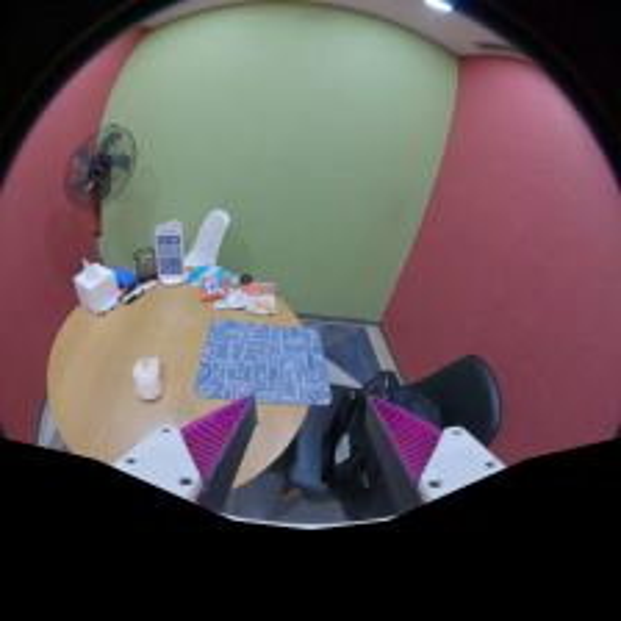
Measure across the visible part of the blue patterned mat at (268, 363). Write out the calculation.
True size ~ 29.3 cm
Endpoints: (203, 357), (325, 369)
Apparent size = sqrt((325 - 203)**2 + (369 - 357)**2) = 123 px
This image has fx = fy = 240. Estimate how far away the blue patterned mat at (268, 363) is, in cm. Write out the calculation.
Distance from the camera = focal length * true size / apparent size = 240 * 29.3 / 123 = 57.2 cm
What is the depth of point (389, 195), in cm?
139.4
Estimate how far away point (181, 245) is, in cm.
66.4
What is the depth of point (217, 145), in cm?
108.1
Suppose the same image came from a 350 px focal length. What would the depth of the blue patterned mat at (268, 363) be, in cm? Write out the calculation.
Distance from the camera = focal length * true size / apparent size = 350 * 29.3 / 123 = 83.4 cm
